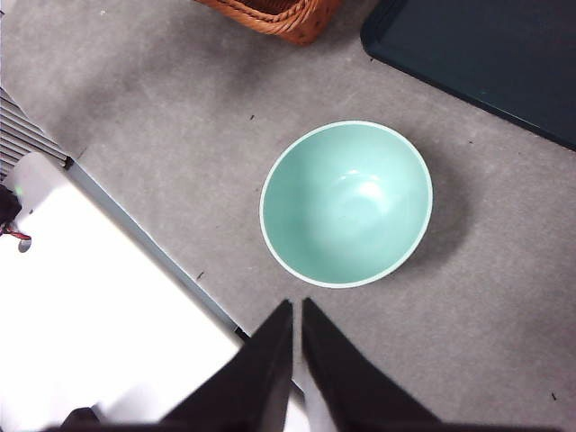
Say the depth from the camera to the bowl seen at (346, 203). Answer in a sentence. The distance between the lens and the bowl seen at (346, 203) is 33.0 centimeters.
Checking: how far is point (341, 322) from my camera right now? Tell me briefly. Point (341, 322) has a depth from the camera of 30.9 centimeters.
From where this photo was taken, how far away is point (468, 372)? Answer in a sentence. As far as I can tell, point (468, 372) is 27.0 centimeters from the camera.
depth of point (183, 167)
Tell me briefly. Point (183, 167) is at a depth of 40.5 centimeters.
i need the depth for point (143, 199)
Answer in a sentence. The estimated depth of point (143, 199) from the camera is 41.1 centimeters.
